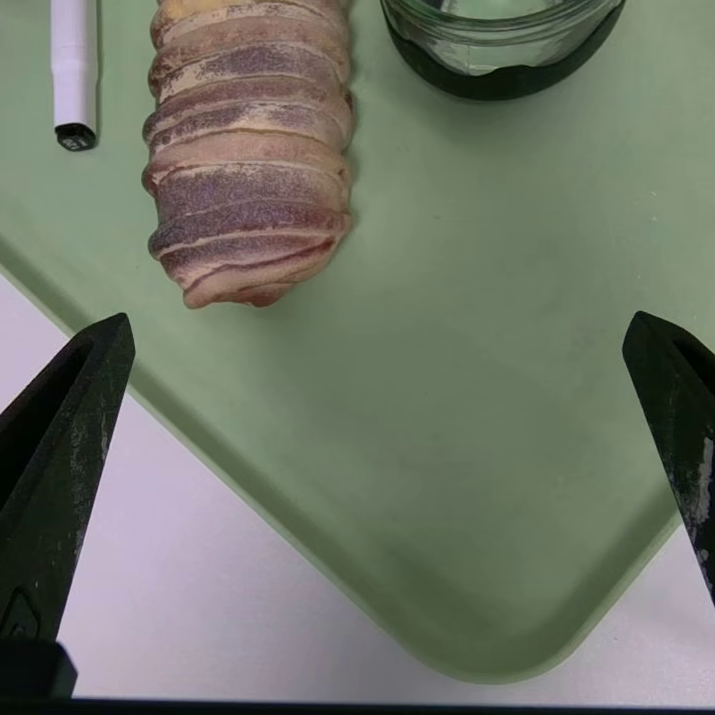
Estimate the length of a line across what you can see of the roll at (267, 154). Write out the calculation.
True span: about 6.3 cm
Opposite edges: (148, 154), (346, 154)
Span in the image = 346 - 148 = 198 px
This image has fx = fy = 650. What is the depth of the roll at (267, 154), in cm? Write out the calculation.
Distance = focal length * true span / span in the image = 650 * 6.3 / 198 = 20.7 cm
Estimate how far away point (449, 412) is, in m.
0.209
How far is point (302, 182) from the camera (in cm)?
19.3
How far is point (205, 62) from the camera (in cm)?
19.8
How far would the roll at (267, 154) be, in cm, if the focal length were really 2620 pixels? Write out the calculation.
Distance = focal length * true span / span in the image = 2620 * 6.3 / 198 = 83.4 cm
